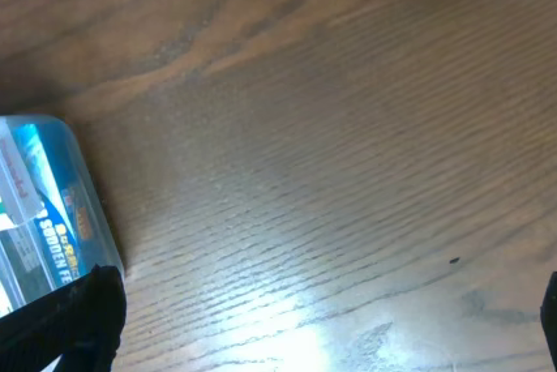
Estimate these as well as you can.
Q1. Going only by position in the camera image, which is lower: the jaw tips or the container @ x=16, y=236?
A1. The jaw tips.

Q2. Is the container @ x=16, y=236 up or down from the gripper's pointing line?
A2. Down.

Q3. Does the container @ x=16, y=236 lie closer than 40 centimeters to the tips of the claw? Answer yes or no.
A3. Yes.

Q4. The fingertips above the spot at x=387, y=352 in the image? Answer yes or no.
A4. Yes.

